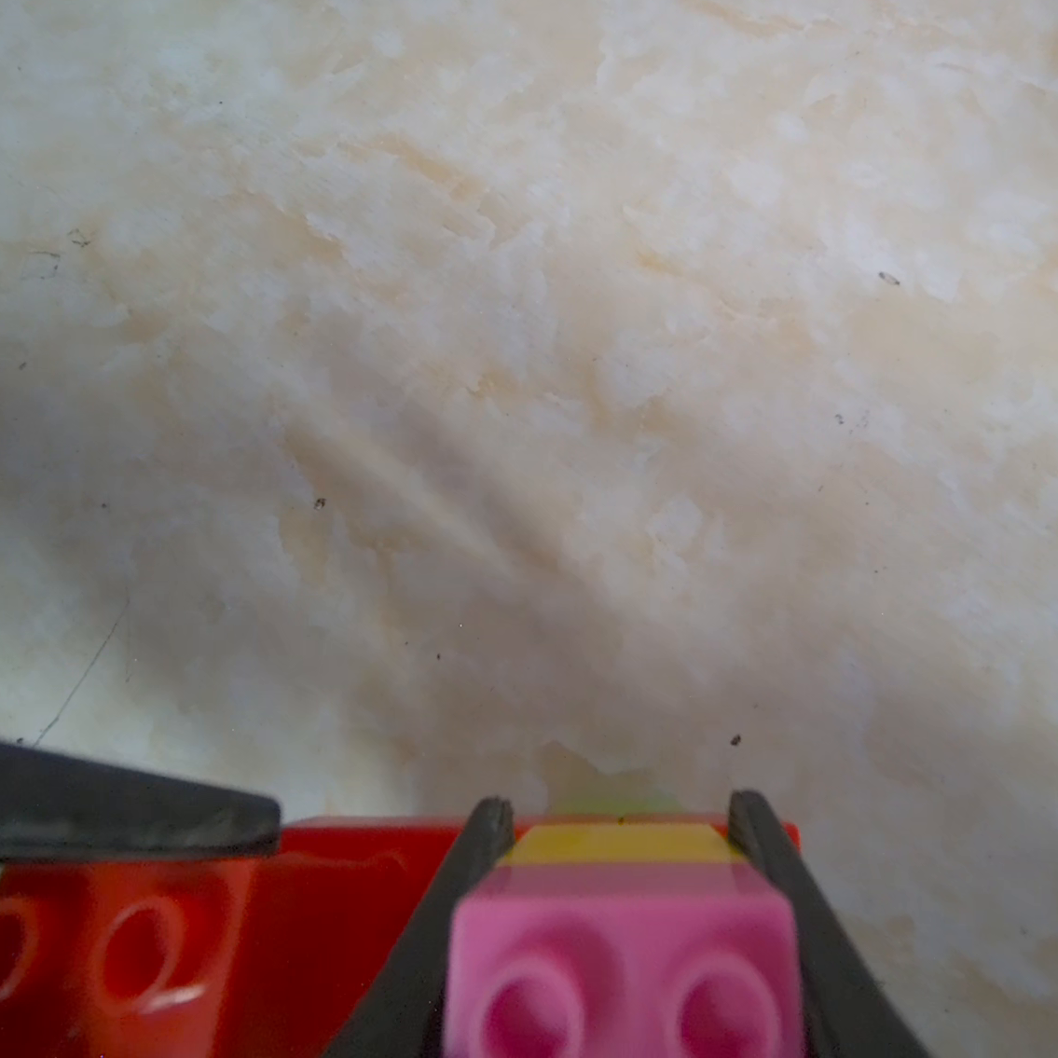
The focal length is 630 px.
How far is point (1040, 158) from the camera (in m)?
0.250
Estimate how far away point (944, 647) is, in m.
0.181
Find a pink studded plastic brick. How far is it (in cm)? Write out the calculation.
Location: (599, 958)
Edge pixels: (449, 960), (797, 960)
Apparent size = 797 - 449 = 348 px
Real size ≈ 3.1 cm
Distance from the camera = focal length * real size / apparent size = 630 * 3.1 / 348 = 5.6 cm
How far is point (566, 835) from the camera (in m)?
0.084
